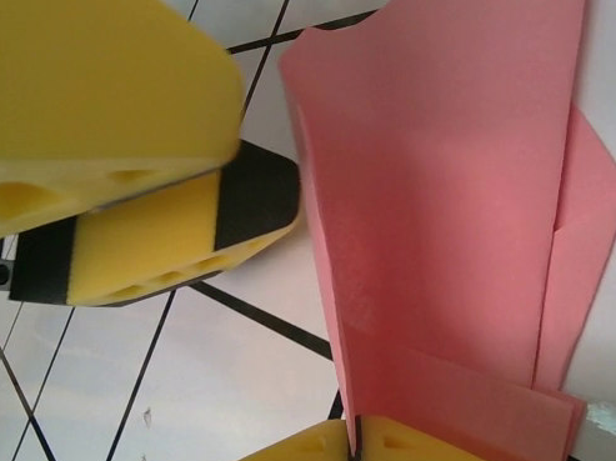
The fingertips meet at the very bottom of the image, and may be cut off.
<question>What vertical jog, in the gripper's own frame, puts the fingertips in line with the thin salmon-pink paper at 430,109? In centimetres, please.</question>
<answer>up by 5.3 cm</answer>
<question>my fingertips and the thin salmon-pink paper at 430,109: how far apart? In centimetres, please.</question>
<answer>7.9 cm</answer>
